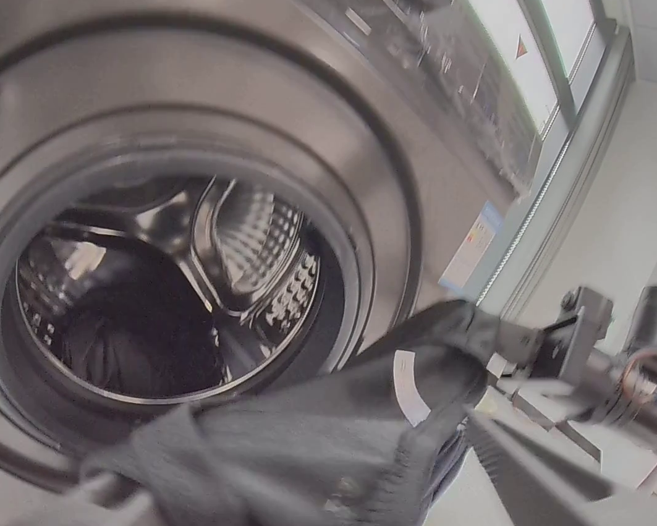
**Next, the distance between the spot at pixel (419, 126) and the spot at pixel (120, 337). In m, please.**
0.483 meters

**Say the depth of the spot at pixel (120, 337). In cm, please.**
42.8 centimeters

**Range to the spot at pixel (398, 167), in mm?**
255 millimeters

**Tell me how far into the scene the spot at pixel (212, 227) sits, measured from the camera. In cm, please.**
50.7 centimeters

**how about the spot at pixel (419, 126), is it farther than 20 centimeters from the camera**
yes

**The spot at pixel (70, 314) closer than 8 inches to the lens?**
no

